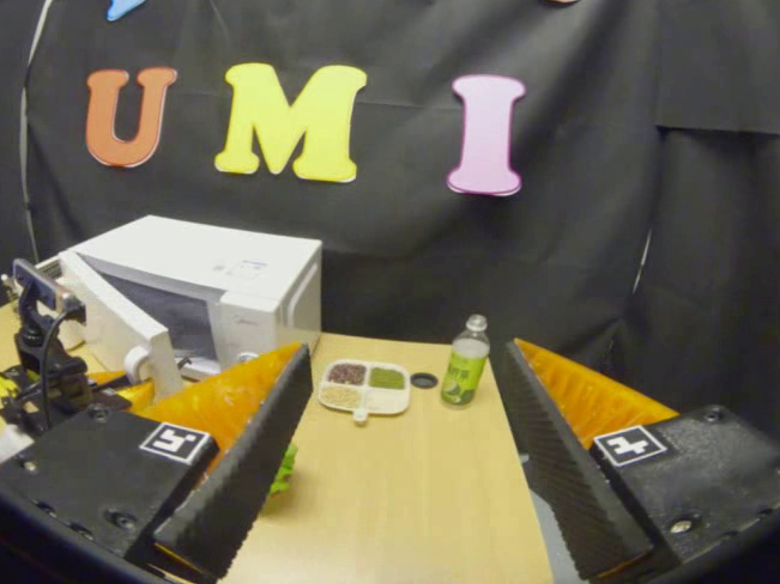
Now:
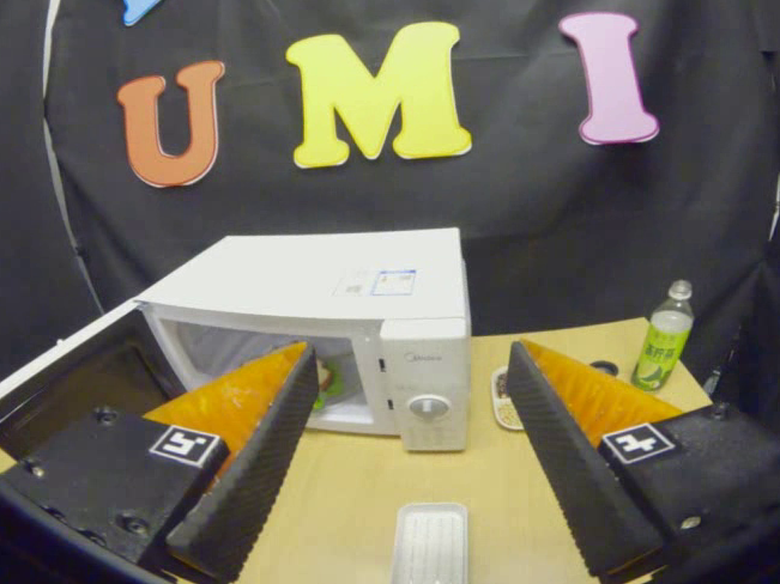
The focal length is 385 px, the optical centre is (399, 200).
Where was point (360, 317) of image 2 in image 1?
[214, 287]
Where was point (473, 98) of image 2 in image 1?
[365, 137]
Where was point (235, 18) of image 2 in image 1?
[193, 34]
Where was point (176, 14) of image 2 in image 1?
[149, 20]
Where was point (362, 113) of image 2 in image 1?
[274, 134]
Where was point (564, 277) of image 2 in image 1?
[417, 298]
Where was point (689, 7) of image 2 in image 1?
[593, 76]
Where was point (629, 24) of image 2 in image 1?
[518, 89]
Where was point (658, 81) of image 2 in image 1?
[534, 144]
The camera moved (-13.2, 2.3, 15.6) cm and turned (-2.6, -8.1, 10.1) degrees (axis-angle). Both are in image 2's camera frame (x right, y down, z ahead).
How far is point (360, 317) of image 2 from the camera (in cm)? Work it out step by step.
Same point in image 1: (214, 287)
Lens distortion: too large to triangulate
Depth by eye ≈ 35.8 cm
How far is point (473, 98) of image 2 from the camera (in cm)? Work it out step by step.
Same point in image 1: (365, 137)
Lens distortion: too large to triangulate
Depth by eye ≈ 71.3 cm
